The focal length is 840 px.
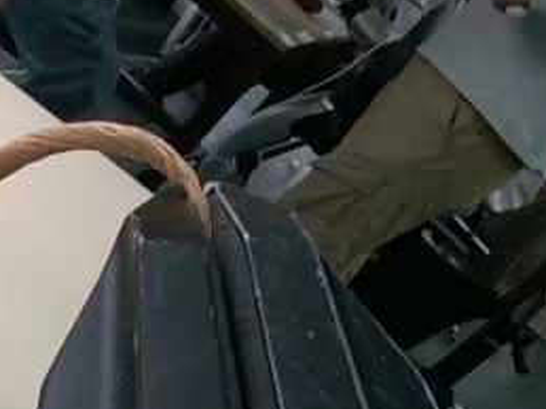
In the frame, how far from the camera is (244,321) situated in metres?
0.070

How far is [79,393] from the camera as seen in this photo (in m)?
0.064

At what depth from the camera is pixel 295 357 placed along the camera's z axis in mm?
67

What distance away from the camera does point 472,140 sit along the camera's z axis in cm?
148.4
